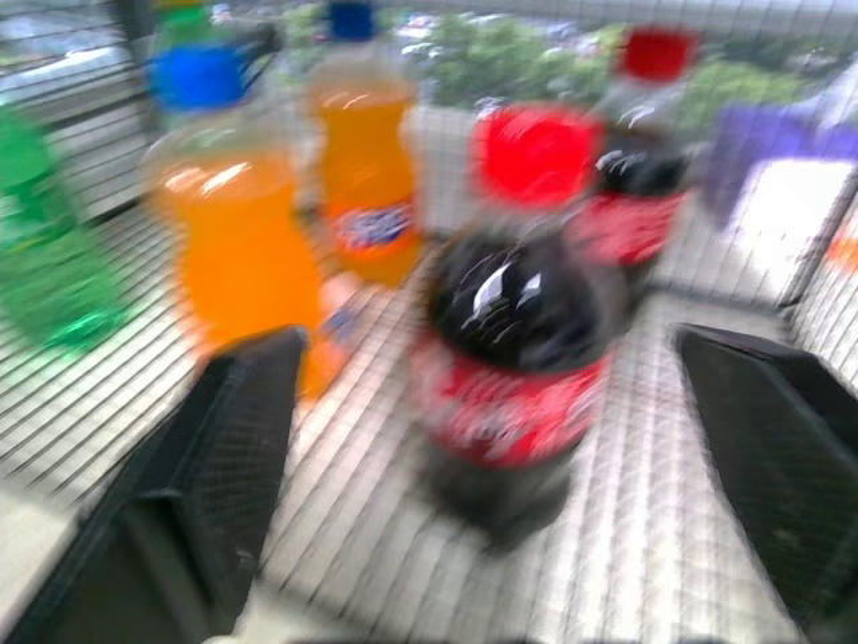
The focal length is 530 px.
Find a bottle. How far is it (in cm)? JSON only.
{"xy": [507, 358], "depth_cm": 15.1}
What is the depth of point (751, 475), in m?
0.077
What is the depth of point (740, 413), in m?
0.079
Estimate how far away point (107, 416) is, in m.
0.262
